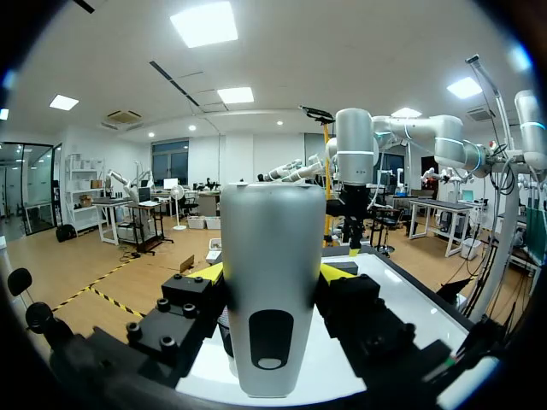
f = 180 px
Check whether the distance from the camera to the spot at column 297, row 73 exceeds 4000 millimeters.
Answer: no
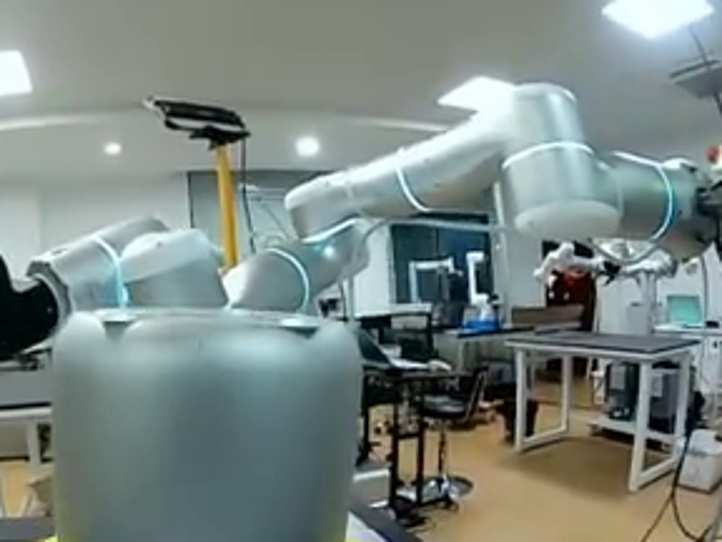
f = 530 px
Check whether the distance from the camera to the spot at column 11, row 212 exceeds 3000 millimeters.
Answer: yes
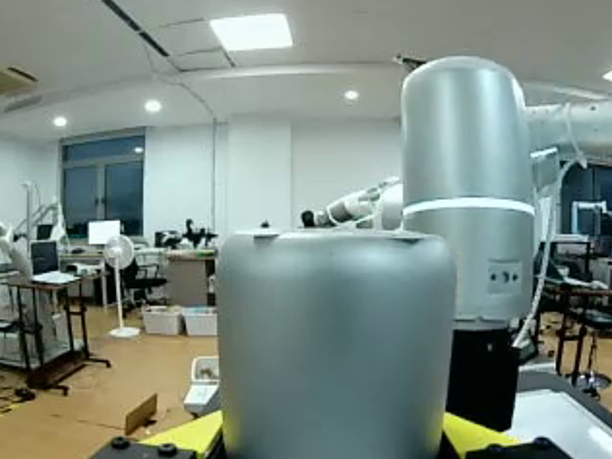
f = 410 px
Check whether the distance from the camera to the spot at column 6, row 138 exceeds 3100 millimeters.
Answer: yes
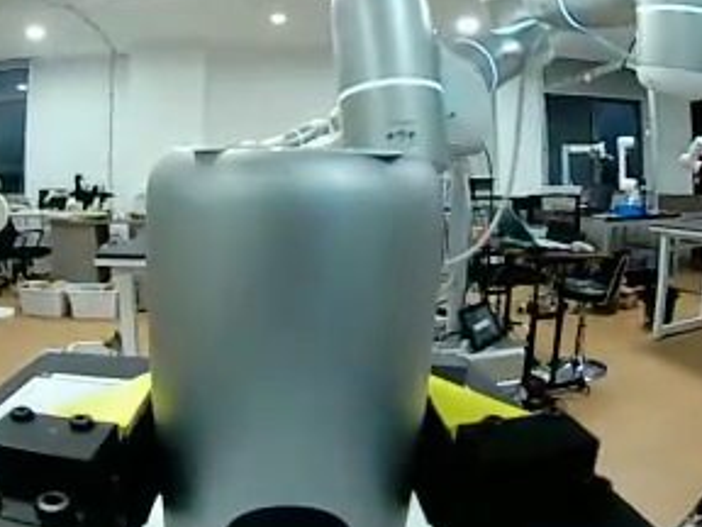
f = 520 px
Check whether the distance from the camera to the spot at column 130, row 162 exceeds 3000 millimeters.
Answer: yes
